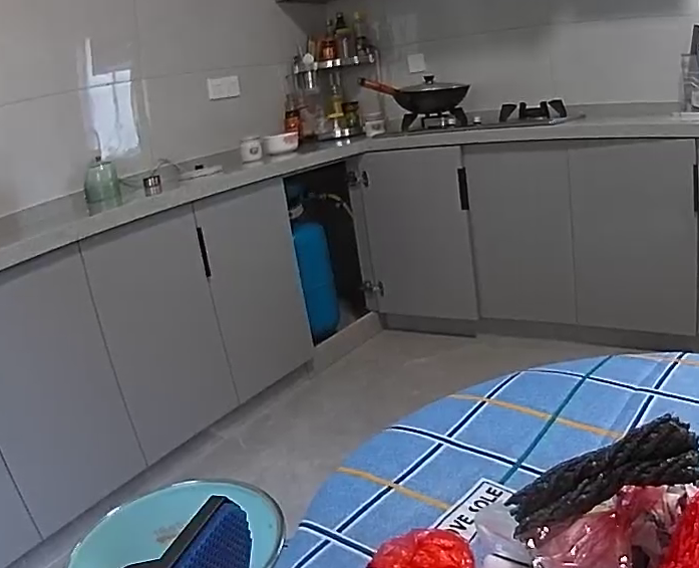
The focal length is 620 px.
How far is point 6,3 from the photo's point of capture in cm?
174.4

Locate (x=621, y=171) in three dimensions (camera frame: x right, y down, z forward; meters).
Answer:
(0.859, -0.376, 1.839)

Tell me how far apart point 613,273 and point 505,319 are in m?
0.470

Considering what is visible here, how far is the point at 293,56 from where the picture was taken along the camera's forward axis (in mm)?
2889

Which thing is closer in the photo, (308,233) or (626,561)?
(626,561)

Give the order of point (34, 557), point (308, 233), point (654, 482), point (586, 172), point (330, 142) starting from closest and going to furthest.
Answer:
point (654, 482)
point (34, 557)
point (586, 172)
point (308, 233)
point (330, 142)

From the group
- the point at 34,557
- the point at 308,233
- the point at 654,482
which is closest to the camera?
the point at 654,482

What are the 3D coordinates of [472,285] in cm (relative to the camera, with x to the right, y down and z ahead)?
(46.6, 0.5, 231.8)

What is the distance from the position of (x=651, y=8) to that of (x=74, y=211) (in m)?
2.281

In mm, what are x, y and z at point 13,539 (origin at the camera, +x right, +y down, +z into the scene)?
(-908, 616, 1338)

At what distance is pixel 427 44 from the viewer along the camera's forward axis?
273.1 cm

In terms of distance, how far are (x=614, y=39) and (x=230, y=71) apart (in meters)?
1.627

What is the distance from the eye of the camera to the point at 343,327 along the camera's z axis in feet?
8.201

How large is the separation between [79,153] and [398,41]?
156.5cm

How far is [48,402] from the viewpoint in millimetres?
1448

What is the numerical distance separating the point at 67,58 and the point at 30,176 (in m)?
0.436

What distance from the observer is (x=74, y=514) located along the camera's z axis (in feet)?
4.906

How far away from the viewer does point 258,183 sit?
201.8 centimetres

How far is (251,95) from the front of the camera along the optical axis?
270.6 centimetres

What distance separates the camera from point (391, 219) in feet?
7.999

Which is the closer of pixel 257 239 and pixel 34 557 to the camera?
pixel 34 557

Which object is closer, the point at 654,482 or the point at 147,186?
the point at 654,482

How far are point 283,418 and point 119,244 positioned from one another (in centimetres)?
80.3
